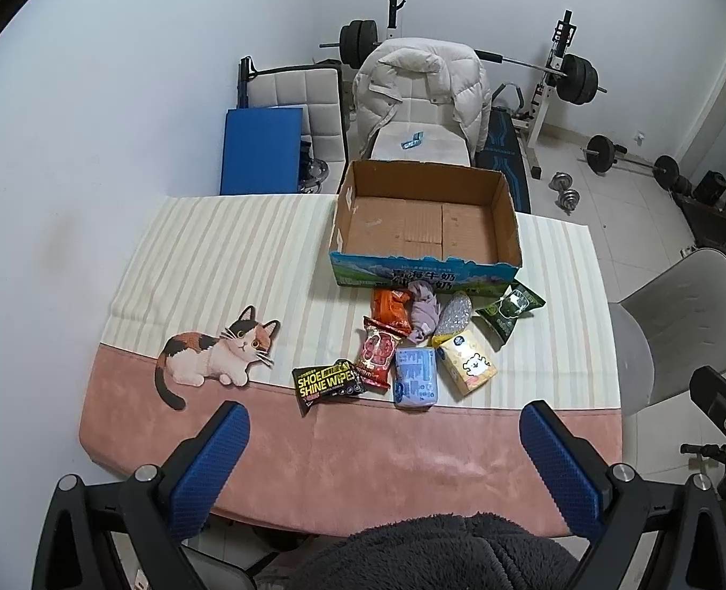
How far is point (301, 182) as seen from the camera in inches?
48.65

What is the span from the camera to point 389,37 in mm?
1482

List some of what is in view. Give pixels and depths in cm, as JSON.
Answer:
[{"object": "yellow tissue pack", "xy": [466, 363], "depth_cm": 53.0}, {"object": "white jacket", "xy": [469, 82], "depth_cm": 117.2}, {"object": "blue tissue pack", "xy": [415, 377], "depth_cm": 52.6}, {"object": "green packet", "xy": [510, 310], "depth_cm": 58.7}, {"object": "purple cloth", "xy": [425, 312], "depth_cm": 58.2}, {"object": "silver scrubber", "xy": [455, 312], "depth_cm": 58.0}]

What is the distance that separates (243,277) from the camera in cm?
66.7

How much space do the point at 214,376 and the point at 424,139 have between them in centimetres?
129.3

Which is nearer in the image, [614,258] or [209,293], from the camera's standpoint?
[209,293]

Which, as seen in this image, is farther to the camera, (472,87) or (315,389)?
(472,87)

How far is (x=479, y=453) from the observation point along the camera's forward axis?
48.3cm

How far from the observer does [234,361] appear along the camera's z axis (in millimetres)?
576

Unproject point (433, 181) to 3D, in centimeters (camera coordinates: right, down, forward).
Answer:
(15.8, -25.8, 70.1)

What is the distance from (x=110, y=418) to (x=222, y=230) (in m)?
0.51

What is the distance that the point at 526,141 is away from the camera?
1938mm

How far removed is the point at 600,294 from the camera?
623mm

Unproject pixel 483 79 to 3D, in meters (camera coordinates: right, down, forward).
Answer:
(0.526, -0.979, 1.171)

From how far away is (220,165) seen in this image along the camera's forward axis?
1074 millimetres

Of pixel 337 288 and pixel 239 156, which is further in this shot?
pixel 239 156

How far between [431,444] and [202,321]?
502 millimetres

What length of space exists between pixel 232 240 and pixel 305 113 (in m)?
0.73
